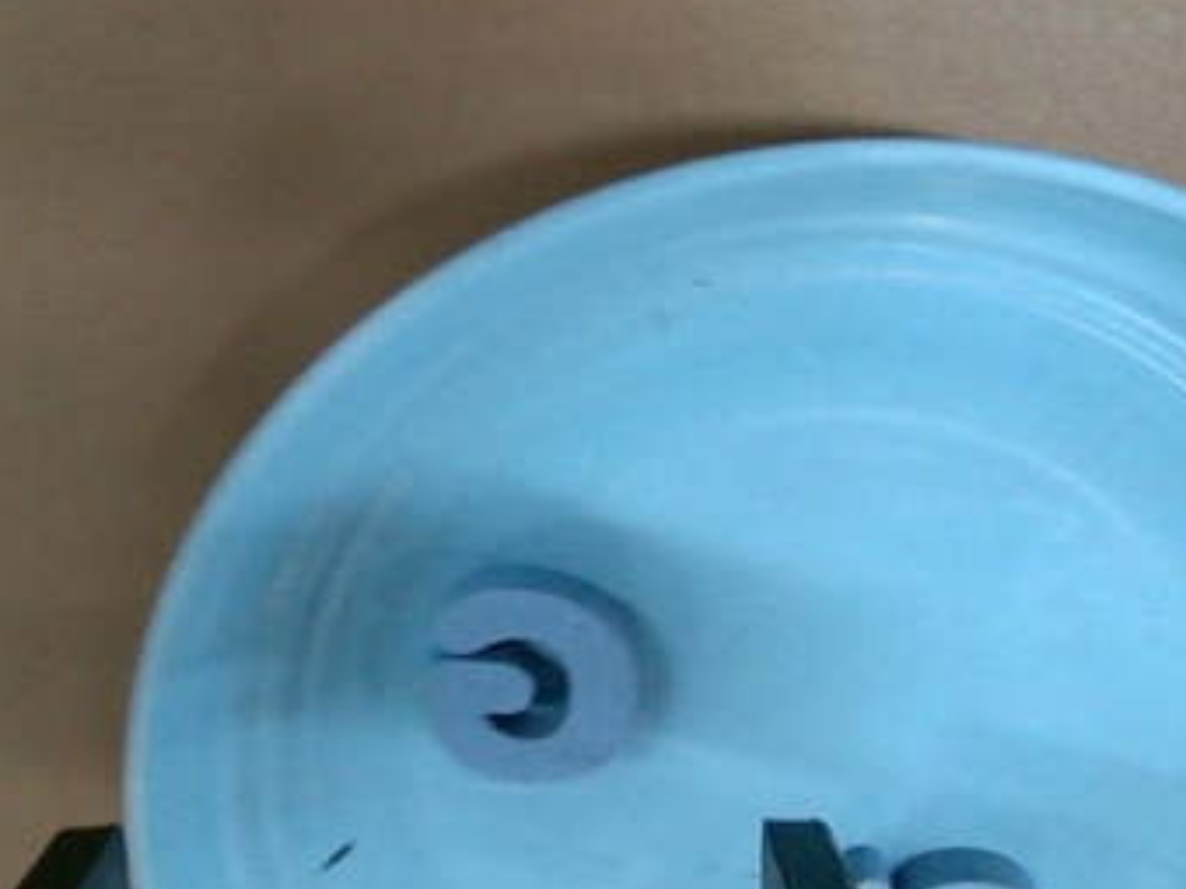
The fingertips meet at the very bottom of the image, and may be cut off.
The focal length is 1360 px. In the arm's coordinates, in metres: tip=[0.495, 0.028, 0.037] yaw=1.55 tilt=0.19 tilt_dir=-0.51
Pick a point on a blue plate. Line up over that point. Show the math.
Blue plate: at (1033, 516)
Going straight down, the gripper lands at: (476, 730)
Error right in the image: about 0.076 m
Error up in the image: about 0.033 m
Image right, in the arm's axes = (cos(yaw), sin(yaw)) = (cos(1.55), sin(1.55)) = (0.021, 1.000)
Image up, in the arm's axes = (-sin(yaw), cos(yaw)) = (-1.000, 0.021)
Move = error right * image right + error up * image up = 0.076 * (0.021, 1.000) + 0.033 * (-1.000, 0.021) = (-0.031, 0.077) m
Goal = tip + move = (0.495, 0.028) + (-0.031, 0.077) = (0.464, 0.105) m
Distance to move = sqrt((-0.031)^2 + 0.077^2) = 0.083 m
Lined up before moving (within 0.02 m)? 0.083 >= 0.02, so no
